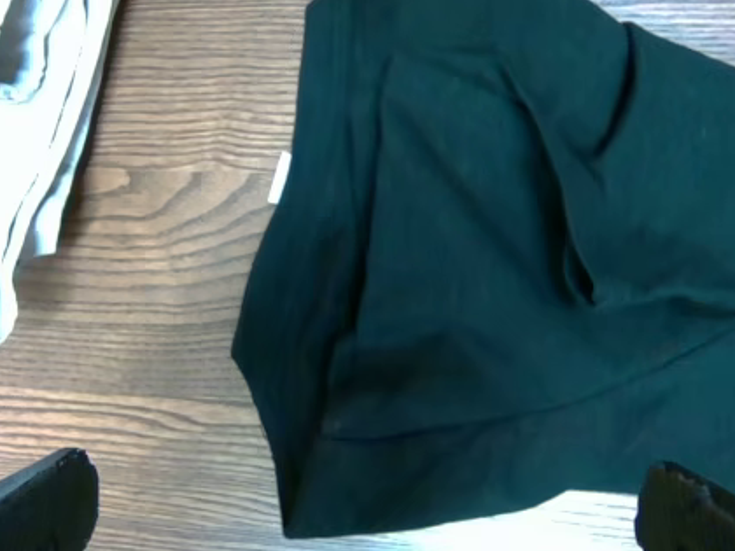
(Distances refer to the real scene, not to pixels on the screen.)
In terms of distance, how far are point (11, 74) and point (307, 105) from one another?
0.129 metres

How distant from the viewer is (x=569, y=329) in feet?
0.904

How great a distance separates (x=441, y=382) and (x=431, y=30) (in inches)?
6.73

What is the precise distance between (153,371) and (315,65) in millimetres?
182

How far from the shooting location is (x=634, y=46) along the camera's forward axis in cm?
26.0

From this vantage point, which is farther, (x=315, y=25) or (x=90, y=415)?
(x=90, y=415)

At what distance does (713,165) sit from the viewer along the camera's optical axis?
0.261m

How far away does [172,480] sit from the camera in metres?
0.312

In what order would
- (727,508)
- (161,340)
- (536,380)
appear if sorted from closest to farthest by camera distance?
(727,508)
(536,380)
(161,340)

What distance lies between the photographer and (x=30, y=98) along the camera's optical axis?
0.255m

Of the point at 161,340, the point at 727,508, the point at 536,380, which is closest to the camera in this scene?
the point at 727,508

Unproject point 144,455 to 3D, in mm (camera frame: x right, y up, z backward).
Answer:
(-123, -100, -313)

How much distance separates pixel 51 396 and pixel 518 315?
0.846 feet

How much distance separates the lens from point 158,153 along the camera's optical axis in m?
0.297

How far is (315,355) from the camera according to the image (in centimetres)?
29.1

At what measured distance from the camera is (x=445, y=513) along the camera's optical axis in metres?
0.287

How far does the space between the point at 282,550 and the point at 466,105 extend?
25.2cm

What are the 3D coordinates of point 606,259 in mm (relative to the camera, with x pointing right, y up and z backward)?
(114, 7, -269)

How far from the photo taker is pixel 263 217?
0.963ft

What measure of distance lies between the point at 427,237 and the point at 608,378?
0.111 meters

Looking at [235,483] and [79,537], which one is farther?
[235,483]

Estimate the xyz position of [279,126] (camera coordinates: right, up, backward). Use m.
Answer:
(-0.045, 0.075, -0.289)
